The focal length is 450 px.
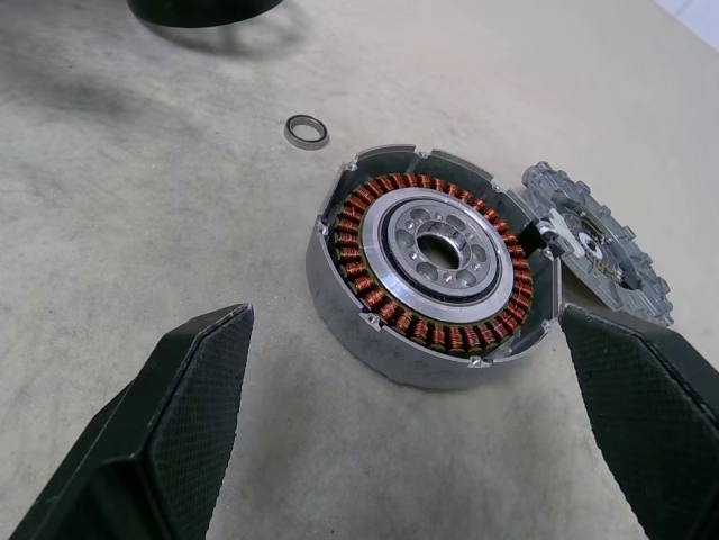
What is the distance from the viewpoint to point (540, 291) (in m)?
0.163

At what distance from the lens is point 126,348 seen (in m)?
0.126

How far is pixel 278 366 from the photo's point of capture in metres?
0.137

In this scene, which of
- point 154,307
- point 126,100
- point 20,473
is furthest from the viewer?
point 126,100

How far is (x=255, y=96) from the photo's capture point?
0.201m

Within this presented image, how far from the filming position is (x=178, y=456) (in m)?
0.064

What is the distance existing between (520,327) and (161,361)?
120 millimetres

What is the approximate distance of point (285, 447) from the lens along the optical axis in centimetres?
12.4

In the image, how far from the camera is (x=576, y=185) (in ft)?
0.697

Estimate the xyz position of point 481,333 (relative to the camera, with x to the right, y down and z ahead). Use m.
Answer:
(0.040, 0.020, 0.139)

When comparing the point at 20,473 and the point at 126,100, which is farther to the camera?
the point at 126,100

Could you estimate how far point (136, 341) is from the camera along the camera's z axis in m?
0.128

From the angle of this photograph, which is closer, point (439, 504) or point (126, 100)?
point (439, 504)

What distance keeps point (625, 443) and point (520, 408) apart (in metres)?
0.082

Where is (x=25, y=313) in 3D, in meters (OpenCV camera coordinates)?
(-0.090, 0.012, 0.123)

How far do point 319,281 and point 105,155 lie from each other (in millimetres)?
90

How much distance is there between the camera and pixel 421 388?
0.485 ft

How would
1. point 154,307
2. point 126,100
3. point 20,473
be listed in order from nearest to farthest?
point 20,473, point 154,307, point 126,100

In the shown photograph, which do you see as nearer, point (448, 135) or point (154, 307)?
point (154, 307)

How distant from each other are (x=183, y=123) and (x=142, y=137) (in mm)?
18

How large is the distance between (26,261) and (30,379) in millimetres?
37

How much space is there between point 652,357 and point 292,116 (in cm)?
17.1

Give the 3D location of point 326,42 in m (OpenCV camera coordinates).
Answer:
(-0.014, -0.124, 0.243)
